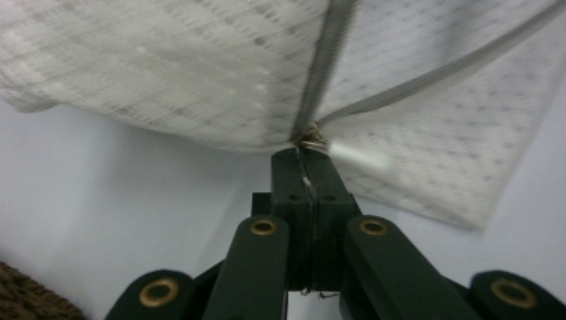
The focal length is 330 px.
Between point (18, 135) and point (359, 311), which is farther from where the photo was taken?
point (18, 135)

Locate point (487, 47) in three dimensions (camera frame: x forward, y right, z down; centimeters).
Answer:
(12.4, 7.7, -4.3)

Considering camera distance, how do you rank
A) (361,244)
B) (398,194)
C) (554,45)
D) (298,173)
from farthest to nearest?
(554,45) → (398,194) → (298,173) → (361,244)

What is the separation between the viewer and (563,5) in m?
0.14

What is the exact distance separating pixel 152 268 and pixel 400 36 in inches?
5.36

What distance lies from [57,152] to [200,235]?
0.08 metres

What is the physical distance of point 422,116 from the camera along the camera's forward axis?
116mm

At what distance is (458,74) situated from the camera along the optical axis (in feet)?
0.40

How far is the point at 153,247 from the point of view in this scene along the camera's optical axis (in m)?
0.12

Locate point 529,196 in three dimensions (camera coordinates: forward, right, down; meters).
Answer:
(0.115, 0.085, 0.012)

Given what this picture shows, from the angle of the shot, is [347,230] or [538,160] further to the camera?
[538,160]

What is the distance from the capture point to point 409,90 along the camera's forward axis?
11.8 cm

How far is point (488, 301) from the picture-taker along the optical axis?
5.2cm

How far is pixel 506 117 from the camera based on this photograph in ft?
0.41

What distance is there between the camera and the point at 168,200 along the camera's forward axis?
0.426 feet

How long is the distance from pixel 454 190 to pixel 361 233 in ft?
0.23

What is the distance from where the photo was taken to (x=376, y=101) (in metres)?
0.12

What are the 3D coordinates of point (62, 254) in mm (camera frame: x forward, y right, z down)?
(127, -88, 38)

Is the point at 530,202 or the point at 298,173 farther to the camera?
the point at 530,202

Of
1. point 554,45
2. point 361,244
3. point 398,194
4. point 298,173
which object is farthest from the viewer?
point 554,45

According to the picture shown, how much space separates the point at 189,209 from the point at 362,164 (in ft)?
0.22

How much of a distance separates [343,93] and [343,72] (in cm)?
1.0

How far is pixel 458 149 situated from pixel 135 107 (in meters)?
0.11
